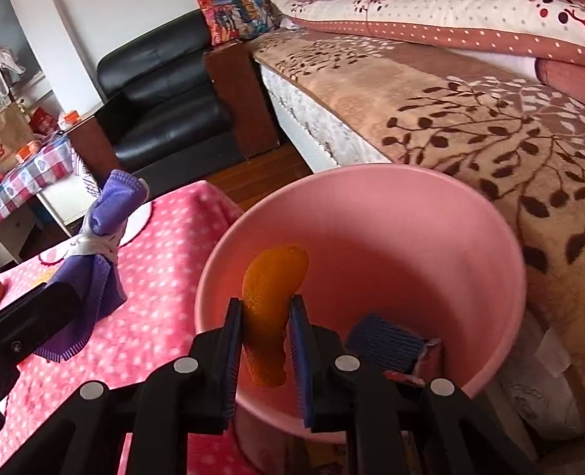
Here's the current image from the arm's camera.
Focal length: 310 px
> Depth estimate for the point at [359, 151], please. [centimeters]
52.2 centimeters, roughly.
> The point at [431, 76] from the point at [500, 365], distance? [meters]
0.454 meters
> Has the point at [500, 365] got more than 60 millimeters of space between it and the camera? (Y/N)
Y
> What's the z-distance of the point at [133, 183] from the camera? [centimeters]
Looks like 13.0 centimeters.
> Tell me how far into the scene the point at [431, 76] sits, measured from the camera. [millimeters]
Depth: 418 millimeters.
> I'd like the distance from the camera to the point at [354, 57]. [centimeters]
About 61.4 centimeters from the camera.
